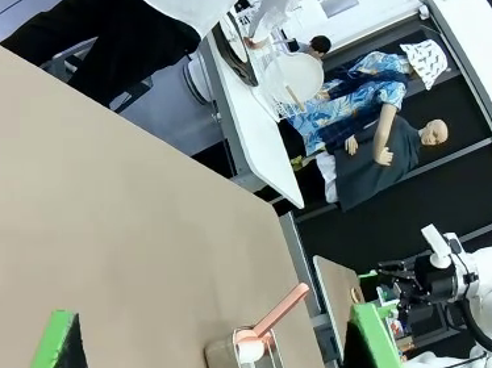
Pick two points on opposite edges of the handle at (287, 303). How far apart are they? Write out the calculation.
True size ≈ 11.1 cm
Edge pixels: (255, 335), (307, 284)
Size in the image = √((307 - 255)² + (335 - 284)²) = 73 px
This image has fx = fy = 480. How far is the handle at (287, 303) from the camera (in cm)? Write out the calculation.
Depth = focal length × true size / size in the image = 480 × 11.1 / 73 = 73.0 cm
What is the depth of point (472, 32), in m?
2.942
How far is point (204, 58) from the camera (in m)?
1.555
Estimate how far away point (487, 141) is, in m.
2.899
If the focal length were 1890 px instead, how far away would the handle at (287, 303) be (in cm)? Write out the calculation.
Depth = focal length × true size / size in the image = 1890 × 11.1 / 73 = 287.4 cm
